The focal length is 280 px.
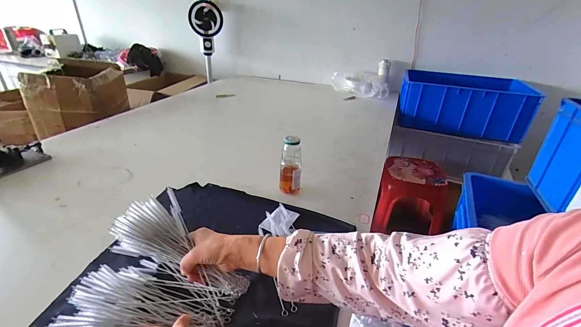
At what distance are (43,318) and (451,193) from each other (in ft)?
4.493

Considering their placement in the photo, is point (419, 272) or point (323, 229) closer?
point (419, 272)

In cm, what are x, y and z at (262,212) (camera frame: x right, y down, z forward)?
(-7.0, 12.3, 71.7)

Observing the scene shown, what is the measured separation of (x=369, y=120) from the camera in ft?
4.253

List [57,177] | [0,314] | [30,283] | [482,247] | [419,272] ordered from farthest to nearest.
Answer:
[57,177]
[30,283]
[0,314]
[419,272]
[482,247]

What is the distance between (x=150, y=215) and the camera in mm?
474

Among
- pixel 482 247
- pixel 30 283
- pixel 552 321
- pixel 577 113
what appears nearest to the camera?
pixel 552 321

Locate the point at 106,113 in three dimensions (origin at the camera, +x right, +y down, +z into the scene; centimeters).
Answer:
(-99.6, -27.1, 152.8)

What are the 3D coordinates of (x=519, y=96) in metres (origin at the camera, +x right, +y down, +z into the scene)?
(0.998, -0.292, 1.232)

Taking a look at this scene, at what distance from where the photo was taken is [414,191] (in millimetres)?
1270

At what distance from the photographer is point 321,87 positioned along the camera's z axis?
179.8 cm

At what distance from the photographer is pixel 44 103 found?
1.384 m

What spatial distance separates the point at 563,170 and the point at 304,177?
1.971ft

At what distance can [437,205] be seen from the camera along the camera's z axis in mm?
1269

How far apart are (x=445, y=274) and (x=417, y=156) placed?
126.4 cm

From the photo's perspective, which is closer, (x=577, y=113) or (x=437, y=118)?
(x=577, y=113)

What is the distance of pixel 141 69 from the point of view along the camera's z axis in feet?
6.881

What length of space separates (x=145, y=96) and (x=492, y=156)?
79.25 inches

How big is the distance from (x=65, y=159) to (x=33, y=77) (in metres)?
0.722

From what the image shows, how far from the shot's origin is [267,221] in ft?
2.244

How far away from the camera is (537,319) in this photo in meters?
0.214

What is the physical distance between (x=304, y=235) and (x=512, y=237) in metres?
0.238

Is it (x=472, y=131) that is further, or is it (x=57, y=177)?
(x=472, y=131)
